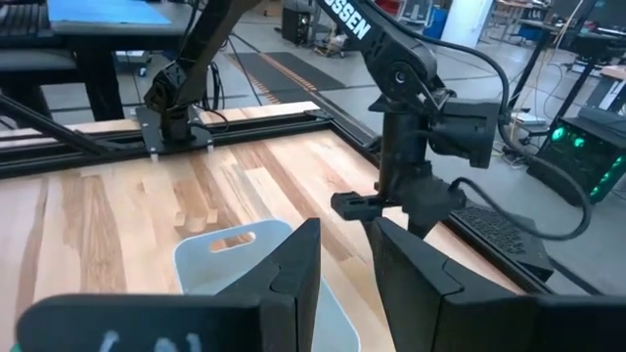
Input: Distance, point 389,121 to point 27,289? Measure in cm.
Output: 47.2 cm
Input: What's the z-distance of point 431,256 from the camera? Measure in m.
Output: 0.075 m
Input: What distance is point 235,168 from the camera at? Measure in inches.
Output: 24.4 in
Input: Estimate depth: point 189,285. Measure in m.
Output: 0.375 m
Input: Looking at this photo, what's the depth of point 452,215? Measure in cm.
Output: 55.5 cm
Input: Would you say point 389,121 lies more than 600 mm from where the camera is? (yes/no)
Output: No
